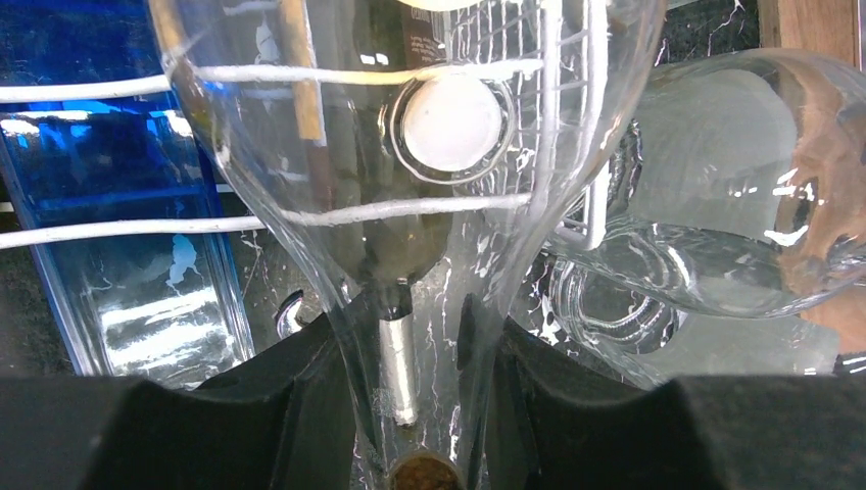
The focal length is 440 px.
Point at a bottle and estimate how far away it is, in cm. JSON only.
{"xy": [734, 239], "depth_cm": 13.6}
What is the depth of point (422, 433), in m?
0.103
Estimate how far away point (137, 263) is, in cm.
22.0
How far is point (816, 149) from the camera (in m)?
0.119
